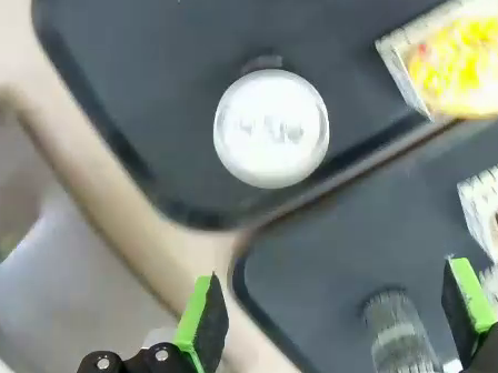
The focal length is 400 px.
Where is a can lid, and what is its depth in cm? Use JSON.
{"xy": [272, 128], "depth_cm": 17.1}
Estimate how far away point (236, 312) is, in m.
0.36
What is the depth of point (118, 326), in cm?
36.0
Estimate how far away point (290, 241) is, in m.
0.33
